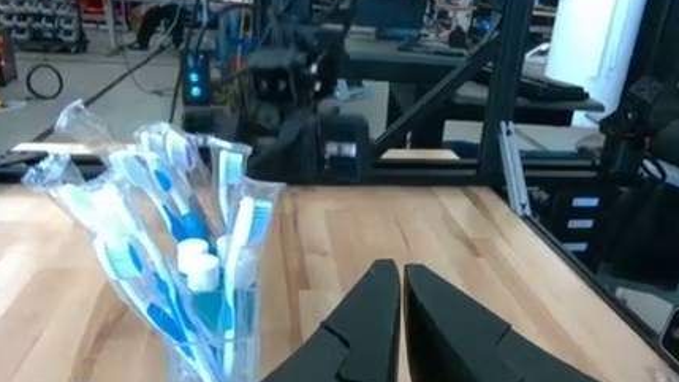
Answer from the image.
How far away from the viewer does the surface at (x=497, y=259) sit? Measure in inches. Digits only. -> 23.6
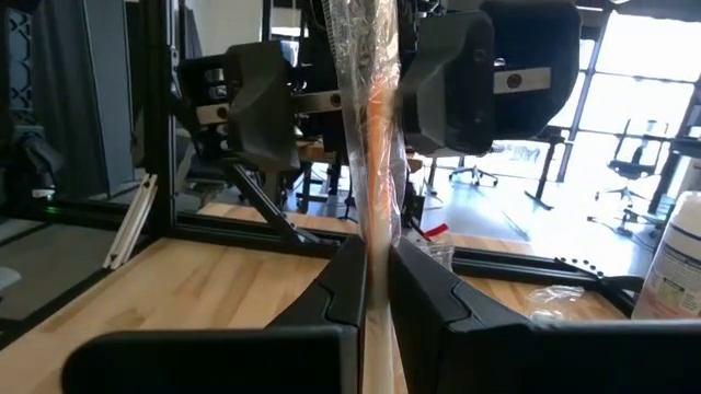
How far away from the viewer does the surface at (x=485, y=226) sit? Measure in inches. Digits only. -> 122.3
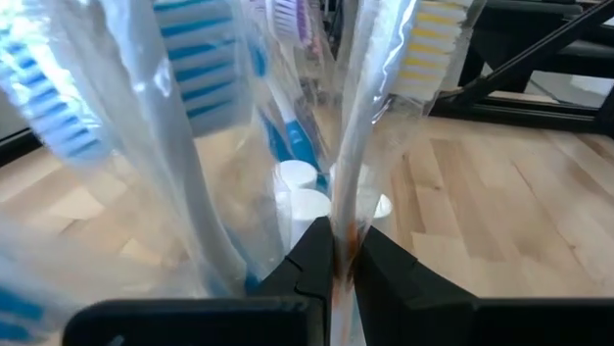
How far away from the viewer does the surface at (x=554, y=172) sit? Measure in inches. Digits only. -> 14.5
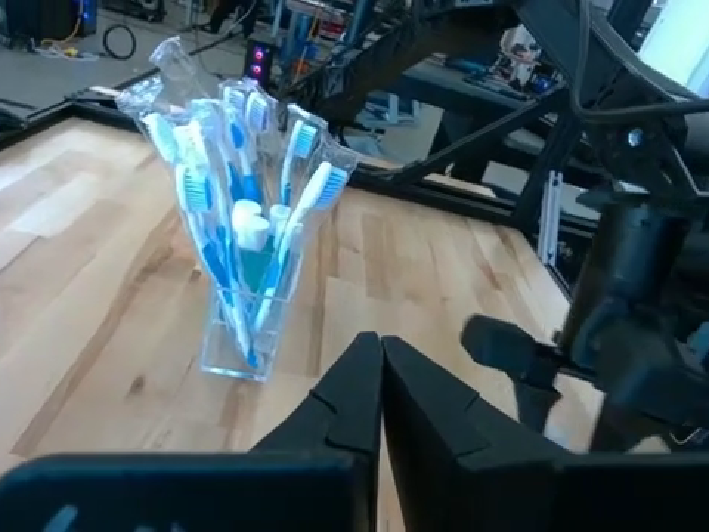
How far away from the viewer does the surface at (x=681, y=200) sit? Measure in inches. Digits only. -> 10.7
